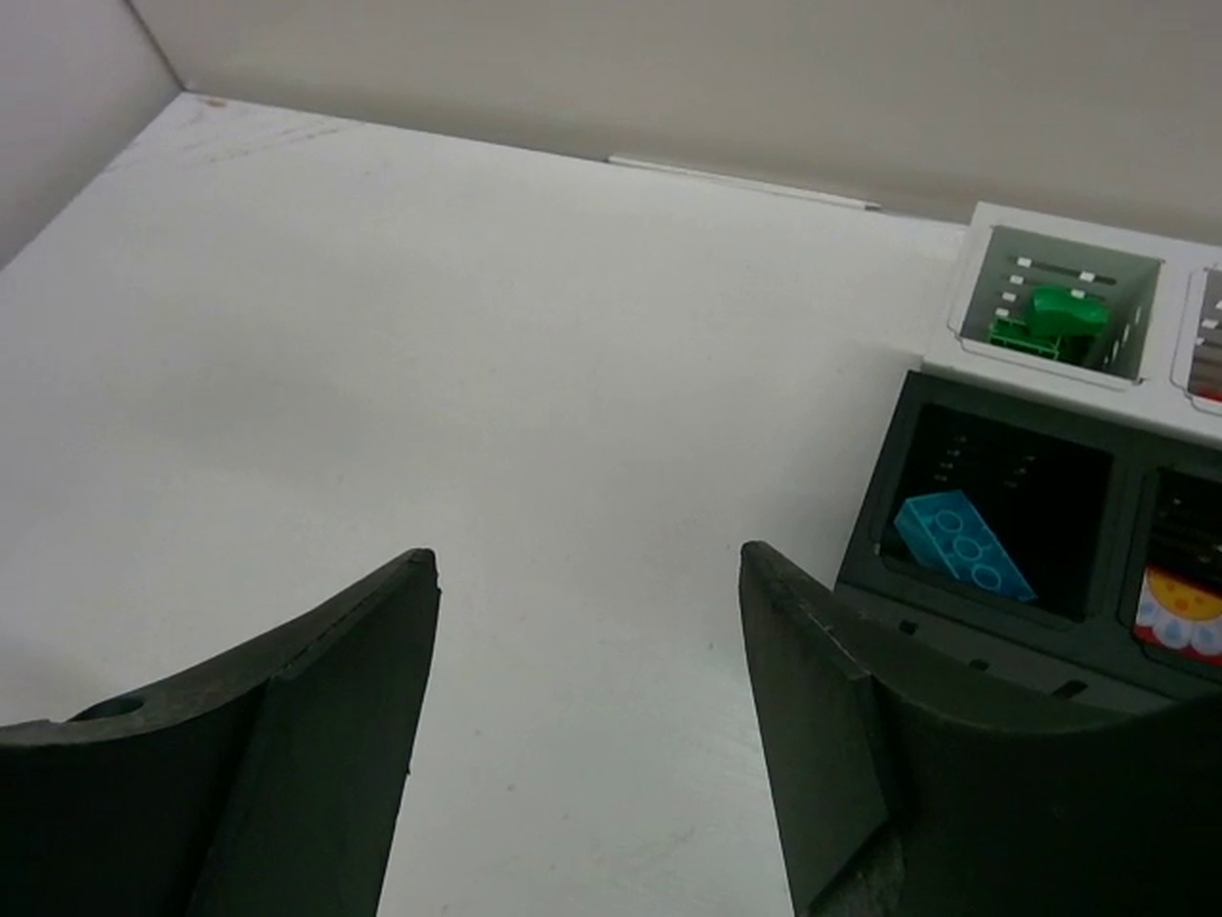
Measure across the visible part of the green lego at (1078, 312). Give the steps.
Real size ≈ 4.0 cm
Endpoints: (1028, 312), (1108, 312)
Size in pixels = 1108 - 1028 = 80 px
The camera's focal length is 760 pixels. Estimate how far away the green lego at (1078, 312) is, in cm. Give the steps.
Distance from the camera = focal length × real size / size in pixels = 760 × 4.0 / 80 = 38.0 cm
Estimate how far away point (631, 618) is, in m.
0.43
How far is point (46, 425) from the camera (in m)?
0.58
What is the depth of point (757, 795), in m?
0.38
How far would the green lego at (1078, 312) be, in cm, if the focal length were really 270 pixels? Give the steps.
Distance from the camera = focal length × real size / size in pixels = 270 × 4.0 / 80 = 13.5 cm
